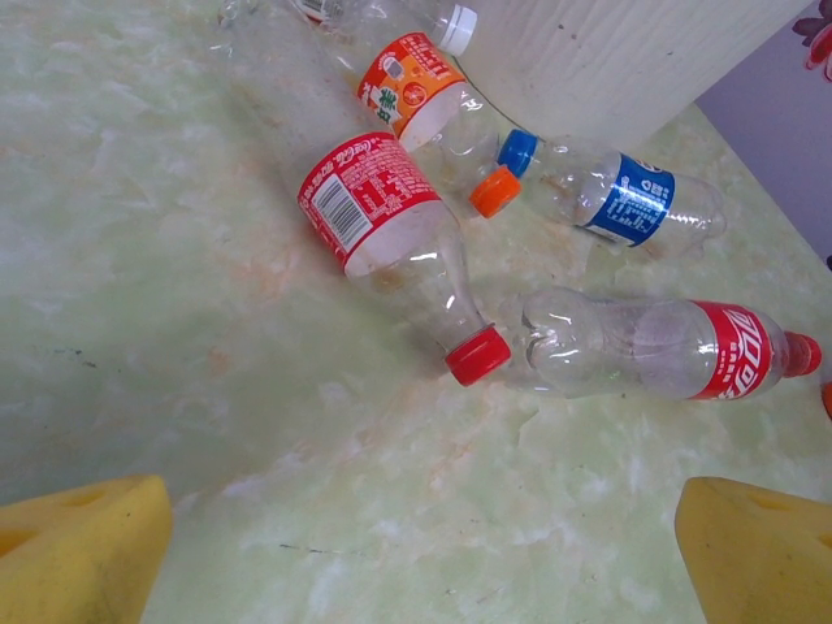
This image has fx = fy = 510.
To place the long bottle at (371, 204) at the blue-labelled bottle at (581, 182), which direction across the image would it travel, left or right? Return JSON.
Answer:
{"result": "right"}
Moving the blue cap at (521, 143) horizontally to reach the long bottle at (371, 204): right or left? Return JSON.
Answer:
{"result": "left"}
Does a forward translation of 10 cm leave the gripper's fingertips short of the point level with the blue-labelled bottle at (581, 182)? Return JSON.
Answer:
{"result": true}
